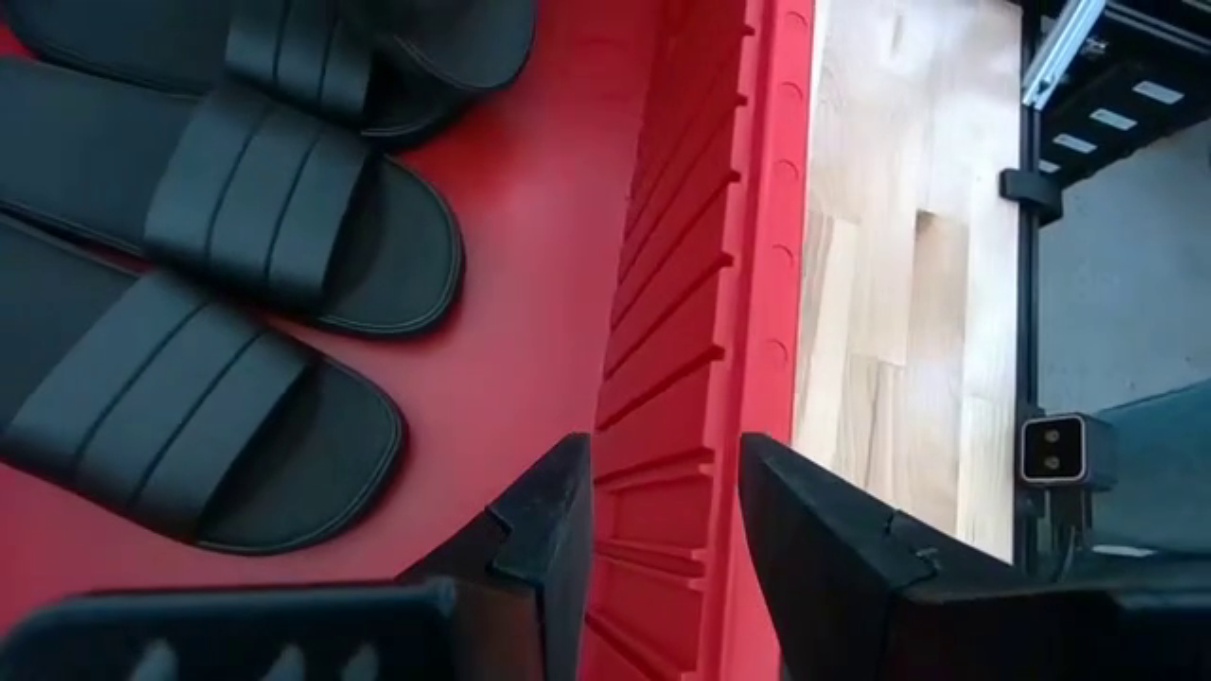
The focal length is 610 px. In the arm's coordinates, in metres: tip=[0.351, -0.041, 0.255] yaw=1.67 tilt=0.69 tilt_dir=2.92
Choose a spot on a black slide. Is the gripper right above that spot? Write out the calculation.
Black slide: at (212, 182)
Going straight down, the gripper lands at: (517, 514)
Offset right in the picture ≈ -0.162 m
Offset up in the picture ≈ 0.152 m
Picture right, in the arm's axes = (cos(yaw), sin(yaw)) = (cos(1.67), sin(1.67)) = (-0.099, 0.995)
Picture up, in the arm's axes = (-sin(yaw), cos(yaw)) = (-0.995, -0.099)
Move = offset right × picture right + offset up × picture up = -0.162 × (-0.099, 0.995) + 0.152 × (-0.995, -0.099) = (-0.135, -0.176) m
Target = tip + move = (0.351, -0.041) + (-0.135, -0.176) = (0.216, -0.217) m
Distance to move = √((-0.135)² + (-0.176)²) = 0.222 m
Lined up (within 0.02 m)? 0.222 ≥ 0.02, so no
